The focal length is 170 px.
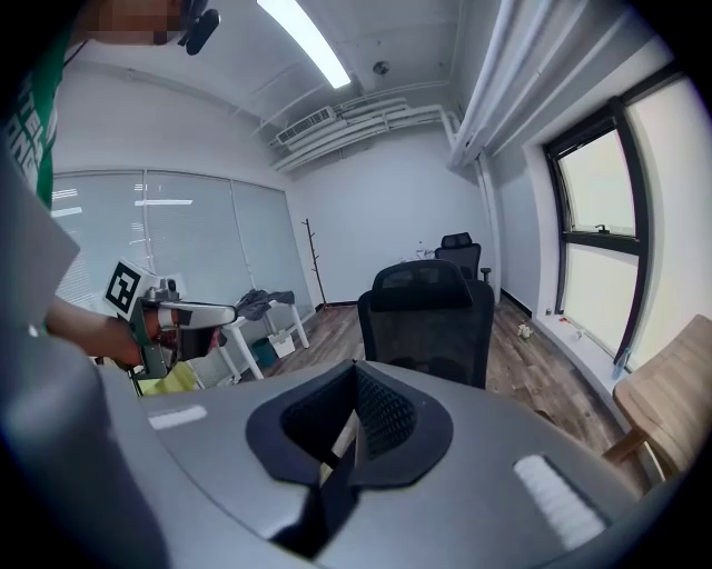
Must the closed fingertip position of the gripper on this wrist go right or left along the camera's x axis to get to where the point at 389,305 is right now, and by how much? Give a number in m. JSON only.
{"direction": "right", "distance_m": 0.133}

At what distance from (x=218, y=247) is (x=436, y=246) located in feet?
9.453

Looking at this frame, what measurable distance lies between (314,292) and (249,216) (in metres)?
1.725

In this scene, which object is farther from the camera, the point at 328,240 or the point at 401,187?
the point at 328,240

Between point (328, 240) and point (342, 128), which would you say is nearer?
point (342, 128)

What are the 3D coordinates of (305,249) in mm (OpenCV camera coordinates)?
(-920, -502, 2978)

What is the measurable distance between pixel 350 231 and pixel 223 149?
226.5 centimetres

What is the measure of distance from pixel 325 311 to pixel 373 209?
1.993 meters

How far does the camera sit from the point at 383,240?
2.585 meters

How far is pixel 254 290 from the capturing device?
63.36 inches

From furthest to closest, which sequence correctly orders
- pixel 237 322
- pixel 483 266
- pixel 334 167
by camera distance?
pixel 334 167 > pixel 483 266 > pixel 237 322

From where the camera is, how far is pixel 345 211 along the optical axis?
2679 mm

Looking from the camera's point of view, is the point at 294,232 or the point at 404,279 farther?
the point at 294,232

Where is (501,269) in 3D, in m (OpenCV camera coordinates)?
(2.093, -0.105, 1.964)

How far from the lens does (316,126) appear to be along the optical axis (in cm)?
180.2

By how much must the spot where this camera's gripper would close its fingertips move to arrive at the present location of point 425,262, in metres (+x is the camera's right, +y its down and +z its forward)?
(0.246, -0.101, 0.440)

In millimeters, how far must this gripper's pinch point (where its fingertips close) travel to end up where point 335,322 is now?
2537

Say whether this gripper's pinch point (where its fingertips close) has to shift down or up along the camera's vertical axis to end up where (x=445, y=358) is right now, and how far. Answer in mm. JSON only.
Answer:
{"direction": "down", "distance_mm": 229}

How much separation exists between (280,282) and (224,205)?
53.37 inches

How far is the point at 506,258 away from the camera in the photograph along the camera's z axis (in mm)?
1778

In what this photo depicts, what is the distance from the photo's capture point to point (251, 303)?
1.429 m

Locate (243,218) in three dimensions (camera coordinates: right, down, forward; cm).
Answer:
(-150.9, -78.5, 193.6)

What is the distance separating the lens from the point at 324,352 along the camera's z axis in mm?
1816

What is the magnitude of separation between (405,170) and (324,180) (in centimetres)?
137.7

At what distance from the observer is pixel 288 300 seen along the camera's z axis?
1.783 metres

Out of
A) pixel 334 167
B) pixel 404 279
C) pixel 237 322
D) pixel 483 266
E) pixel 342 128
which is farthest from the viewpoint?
pixel 334 167

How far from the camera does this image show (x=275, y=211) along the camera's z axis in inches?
98.41
